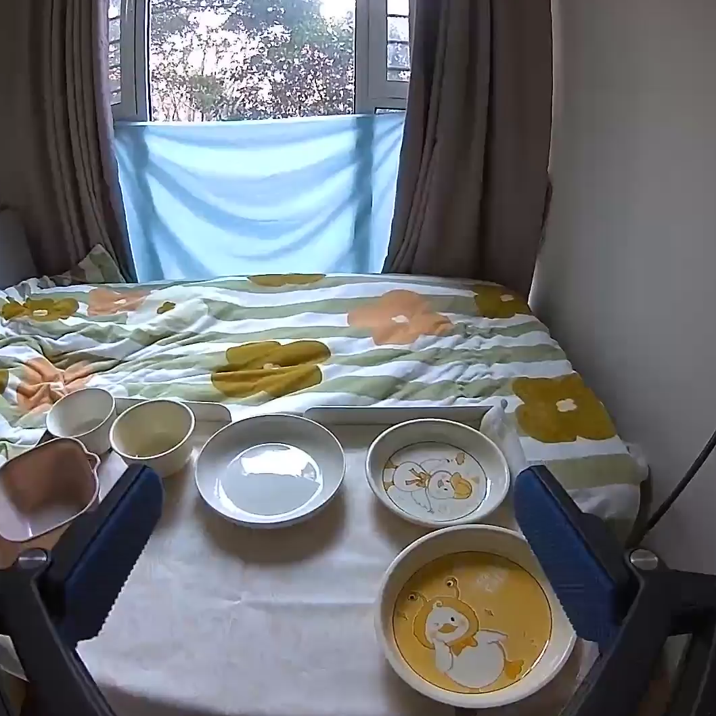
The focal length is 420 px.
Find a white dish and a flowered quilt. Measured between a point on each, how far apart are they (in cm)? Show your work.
White dish: pixel (265, 471), depth ≈ 50.2 cm
Flowered quilt: pixel (261, 343), depth ≈ 109.0 cm
Difference across the image ≈ 20.4 cm
Depth difference = 109.0 − 50.2 = 58.8 cm
Distance = √(difference across the image² + depth difference²) = √(20.4² + 58.8²) = 62.2 cm
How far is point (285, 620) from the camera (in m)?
0.332
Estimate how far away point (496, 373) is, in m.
0.995
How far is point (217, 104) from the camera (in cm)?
139.6
